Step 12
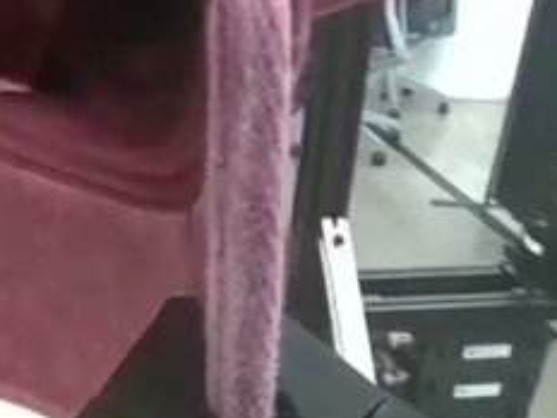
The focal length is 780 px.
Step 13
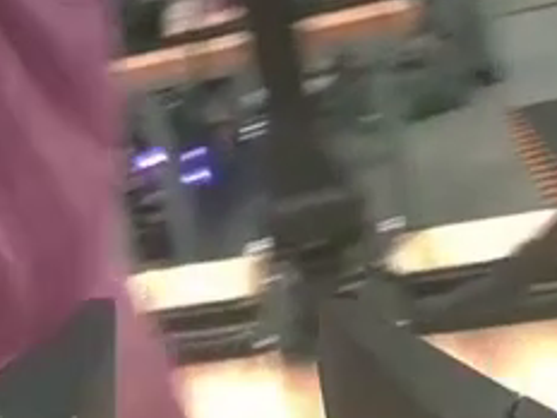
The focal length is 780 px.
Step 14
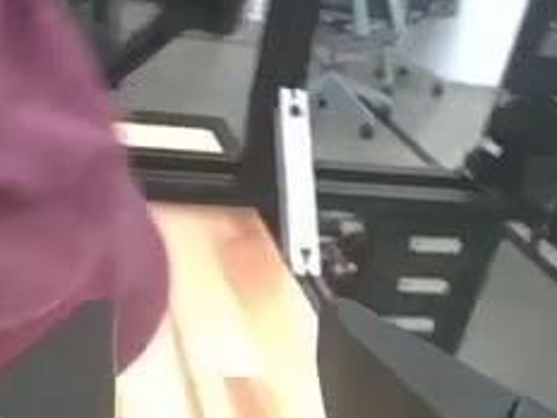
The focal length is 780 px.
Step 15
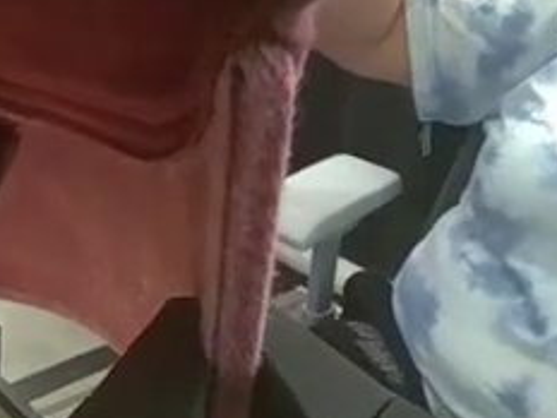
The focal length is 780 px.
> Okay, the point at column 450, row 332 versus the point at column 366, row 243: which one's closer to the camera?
point at column 450, row 332
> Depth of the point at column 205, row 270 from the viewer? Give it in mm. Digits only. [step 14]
566
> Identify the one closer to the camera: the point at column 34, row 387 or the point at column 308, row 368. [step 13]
point at column 34, row 387
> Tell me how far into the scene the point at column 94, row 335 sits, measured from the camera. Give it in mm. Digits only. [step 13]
89
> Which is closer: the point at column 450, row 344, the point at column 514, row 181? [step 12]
point at column 450, row 344
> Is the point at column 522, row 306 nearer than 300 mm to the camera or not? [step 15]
No.
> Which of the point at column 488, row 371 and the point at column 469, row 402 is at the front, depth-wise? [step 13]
point at column 469, row 402
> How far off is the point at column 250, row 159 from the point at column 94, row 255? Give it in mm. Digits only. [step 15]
75
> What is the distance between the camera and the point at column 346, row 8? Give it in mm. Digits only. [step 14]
3577
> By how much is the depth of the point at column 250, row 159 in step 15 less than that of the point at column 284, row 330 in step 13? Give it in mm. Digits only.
627
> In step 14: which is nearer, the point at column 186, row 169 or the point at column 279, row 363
point at column 279, row 363
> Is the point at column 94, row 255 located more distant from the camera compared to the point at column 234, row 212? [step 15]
Yes.
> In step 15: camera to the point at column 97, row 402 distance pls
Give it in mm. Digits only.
72
